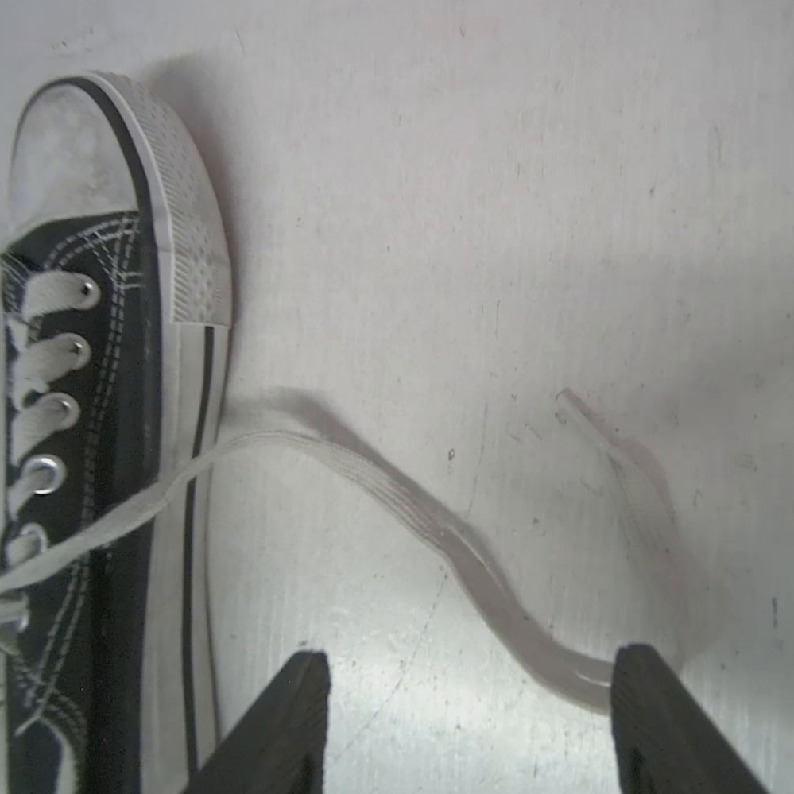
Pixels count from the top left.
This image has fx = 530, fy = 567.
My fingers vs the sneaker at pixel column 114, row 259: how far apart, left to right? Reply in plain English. Best guess: 9.8 cm left.
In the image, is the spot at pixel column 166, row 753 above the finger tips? No.
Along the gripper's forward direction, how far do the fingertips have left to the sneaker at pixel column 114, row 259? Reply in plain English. 9.5 cm along the approach axis.
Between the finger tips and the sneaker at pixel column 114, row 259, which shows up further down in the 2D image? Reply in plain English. In the 2D image, the finger tips appear further down.
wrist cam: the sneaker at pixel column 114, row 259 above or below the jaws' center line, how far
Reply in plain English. About 4.0 cm up.
